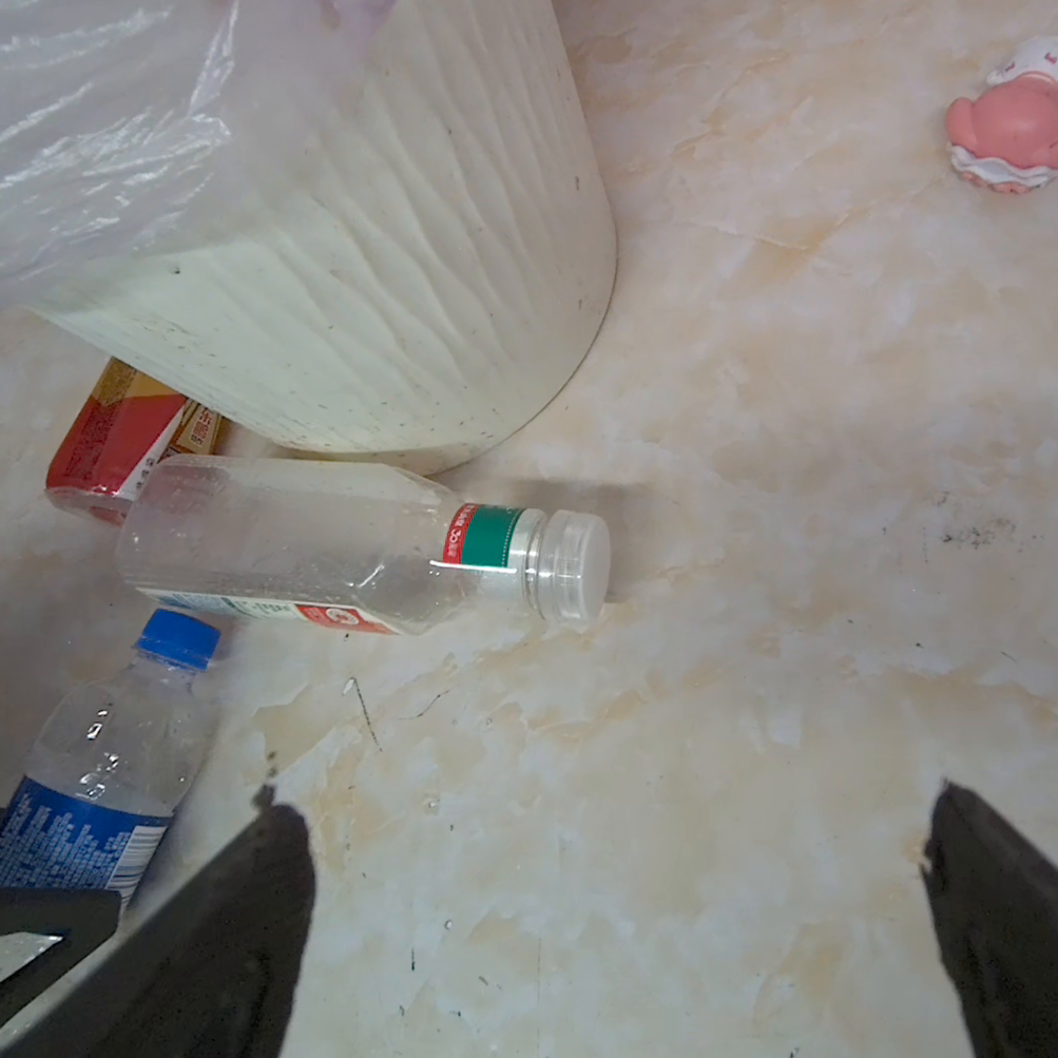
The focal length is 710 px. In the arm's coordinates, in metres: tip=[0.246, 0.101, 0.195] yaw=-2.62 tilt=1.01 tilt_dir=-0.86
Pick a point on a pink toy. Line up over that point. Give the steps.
Pink toy: pixel (1016, 132)
Going straight down, the gripper lands at: (778, 862)
Offset right in the image ≈ 0.134 m
Offset up in the image ≈ 0.264 m
Image right, in the arm's axes = (cos(yaw), sin(yaw)) = (cos(-2.62), sin(-2.62)) = (-0.867, -0.498)
Image up, in the arm's axes = (-sin(yaw), cos(yaw)) = (0.498, -0.867)
Move = offset right × image right + offset up × image up = 0.134 × (-0.867, -0.498) + 0.264 × (0.498, -0.867) = (0.015, -0.296) m
Target = tip + move = (0.246, 0.101) + (0.015, -0.296) = (0.261, -0.195) m
Length of the move = √(0.015² + (-0.296)²) = 0.296 m
Lined up before the move (within 0.02 m)? 0.296 ≥ 0.02, so no
